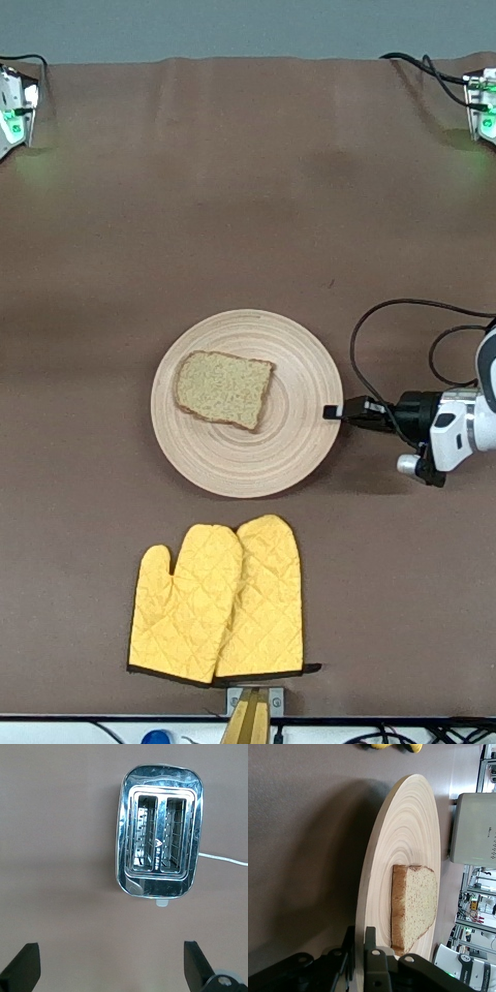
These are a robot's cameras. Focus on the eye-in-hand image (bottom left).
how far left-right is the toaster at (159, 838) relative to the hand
Looks like 7.2 centimetres to the right.

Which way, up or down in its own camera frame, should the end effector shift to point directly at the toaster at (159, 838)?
Head up to aim at the toaster at (159, 838).

